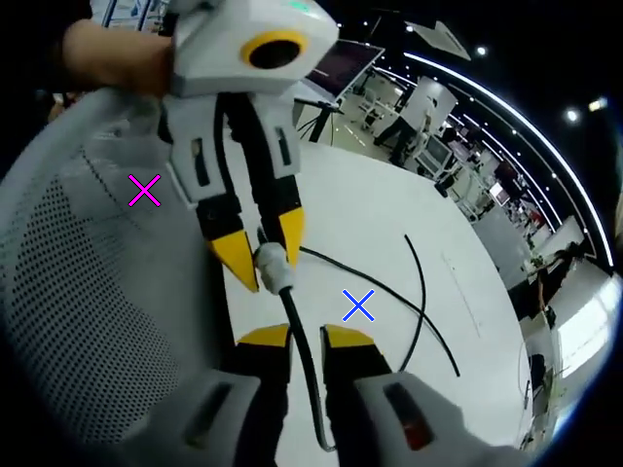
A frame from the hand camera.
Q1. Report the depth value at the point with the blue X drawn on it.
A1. 30.2 centimetres

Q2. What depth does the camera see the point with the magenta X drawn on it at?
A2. 26.2 centimetres

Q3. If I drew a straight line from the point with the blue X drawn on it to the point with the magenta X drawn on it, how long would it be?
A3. 40.9 centimetres

